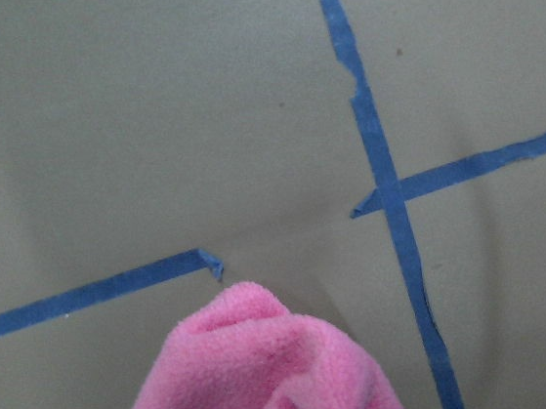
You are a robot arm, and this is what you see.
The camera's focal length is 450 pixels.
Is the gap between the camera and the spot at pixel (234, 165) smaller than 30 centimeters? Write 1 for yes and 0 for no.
1
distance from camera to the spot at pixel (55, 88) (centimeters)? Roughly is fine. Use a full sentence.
The spot at pixel (55, 88) appears at a camera distance of 19 centimeters.
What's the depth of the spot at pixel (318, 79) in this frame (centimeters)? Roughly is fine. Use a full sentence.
The distance between the lens and the spot at pixel (318, 79) is 19 centimeters.
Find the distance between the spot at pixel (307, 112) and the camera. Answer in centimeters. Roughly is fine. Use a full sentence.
The spot at pixel (307, 112) lies at roughly 19 centimeters from the camera.
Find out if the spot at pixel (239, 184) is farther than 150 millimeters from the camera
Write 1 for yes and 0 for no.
1
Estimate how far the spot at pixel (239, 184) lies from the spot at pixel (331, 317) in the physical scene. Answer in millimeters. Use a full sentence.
Going straight from the spot at pixel (331, 317) to the spot at pixel (239, 184) covers 72 millimeters.
